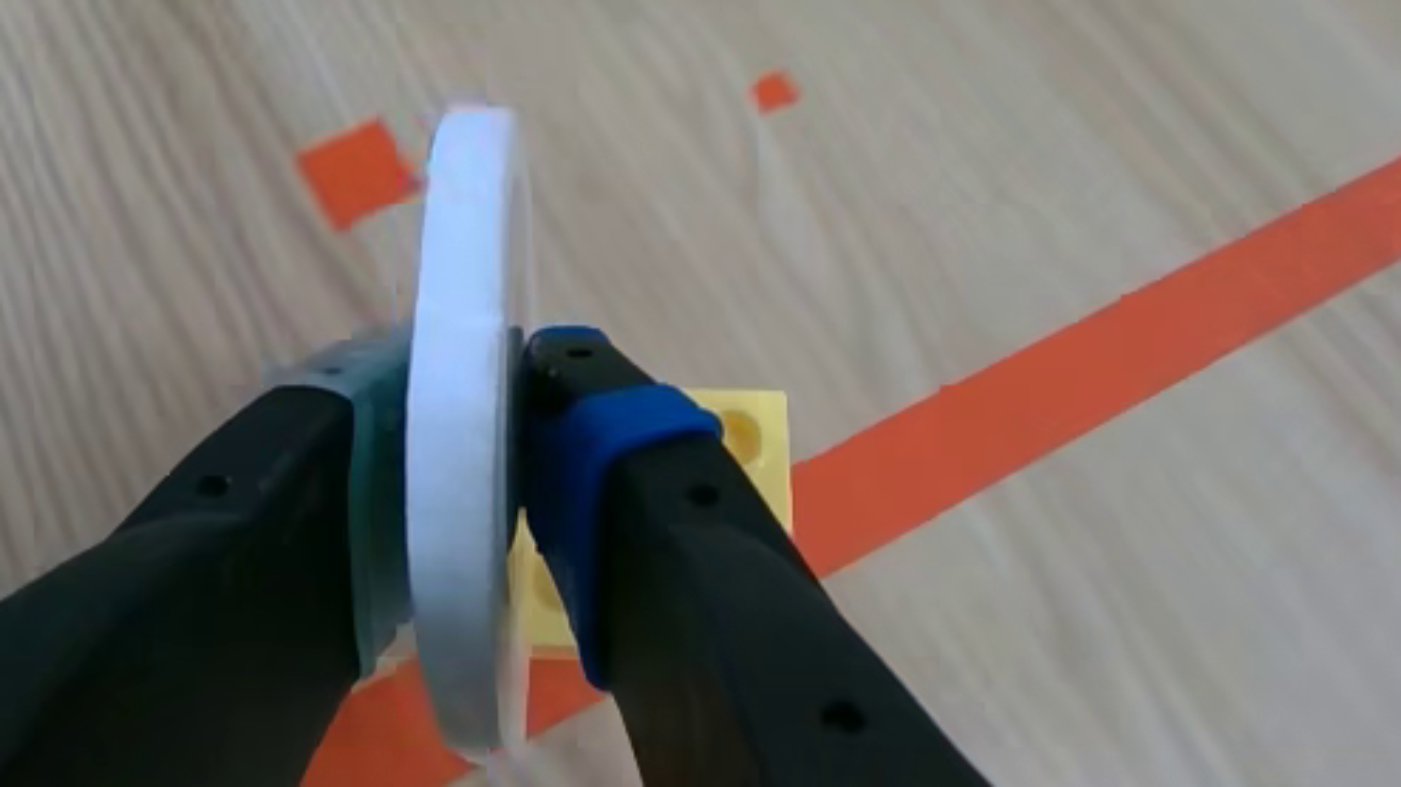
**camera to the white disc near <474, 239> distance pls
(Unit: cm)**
I'd say 9.9 cm.

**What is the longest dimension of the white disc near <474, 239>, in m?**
Maybe 0.063 m.

